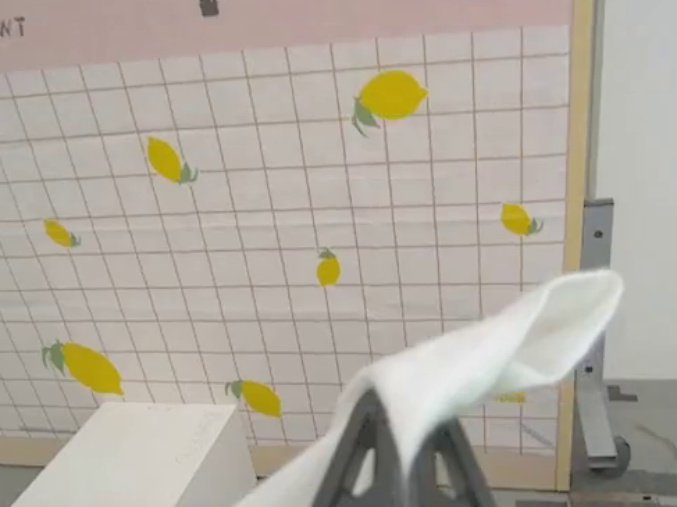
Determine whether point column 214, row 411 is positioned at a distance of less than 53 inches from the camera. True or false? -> true
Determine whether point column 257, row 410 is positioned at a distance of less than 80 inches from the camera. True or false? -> true
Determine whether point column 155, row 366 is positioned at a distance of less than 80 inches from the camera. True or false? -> true
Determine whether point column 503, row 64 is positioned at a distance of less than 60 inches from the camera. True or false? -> true
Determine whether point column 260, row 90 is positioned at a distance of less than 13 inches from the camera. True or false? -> false
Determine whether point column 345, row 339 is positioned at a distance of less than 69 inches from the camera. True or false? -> true
